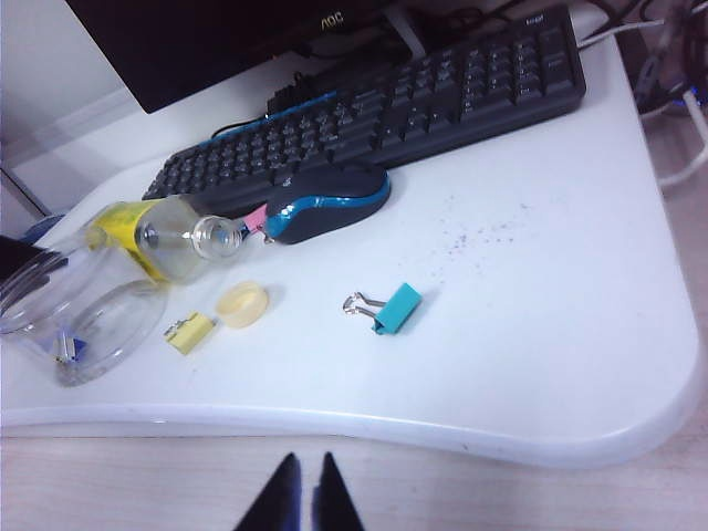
Alignment to the black keyboard near x=490, y=85, two components please: lateral and vertical. Give it in cm. Roughly is fine. Just the number. Use signs: + is right and up.
10, 0
State the distance between the gripper fingertips and the blue mouse near x=323, y=199. Give it in cm. Roughly is fine. Just the number.
26
In this wrist-cam shot, is the teal clip near x=396, y=310 on the left or the right side of the fingers?
right
What's the approach-axis offset to the teal clip near x=396, y=310 from the fingertips (cm)? Roughly is fine. Just the number.
14
Tell me how far into the scene the black keyboard near x=490, y=85 sits, measured from the camera. Give it in cm. Roughly is fine. Just the number.
37
